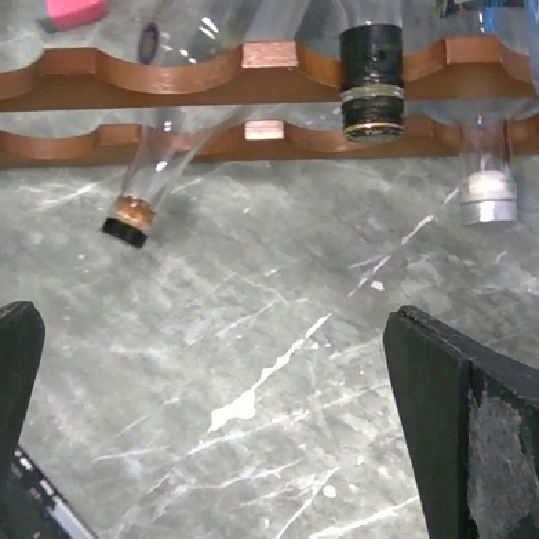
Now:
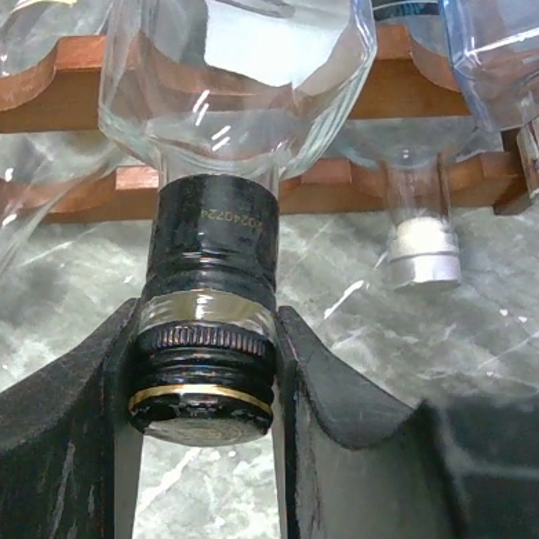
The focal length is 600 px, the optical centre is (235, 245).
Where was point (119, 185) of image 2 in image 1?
[248, 135]
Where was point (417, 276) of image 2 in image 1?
[482, 216]
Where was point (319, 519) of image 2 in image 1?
on the gripper
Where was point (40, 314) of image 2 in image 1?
[179, 237]
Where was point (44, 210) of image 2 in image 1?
[191, 154]
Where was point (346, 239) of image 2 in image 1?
[421, 181]
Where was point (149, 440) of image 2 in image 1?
[265, 333]
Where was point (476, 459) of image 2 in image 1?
on the gripper
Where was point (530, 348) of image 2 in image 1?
out of view
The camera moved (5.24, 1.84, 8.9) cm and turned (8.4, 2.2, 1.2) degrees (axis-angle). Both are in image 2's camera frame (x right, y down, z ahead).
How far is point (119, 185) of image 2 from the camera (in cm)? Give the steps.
In image 1: (248, 135)
Lens distortion: small
Corrected for the turn = (248, 135) rotated by (-8.4, -2.2, -1.2) degrees = (224, 224)
Disparity in x = 224 - 119 = 105 px
Pixels from centre = 224 - 235 = -11 px
Depth = (focal length * move right - pixels from centre * move ahead) / disparity = (600 * 5.24 - (-11) * 8.9) / 105 = (3144 - (-97.9)) / 105 = 3241.9 / 105 = 30.9 cm
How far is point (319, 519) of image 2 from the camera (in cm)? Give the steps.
In image 1: it moves with the camera, so can't triangulate
Depth by eye ~ 6.8 cm
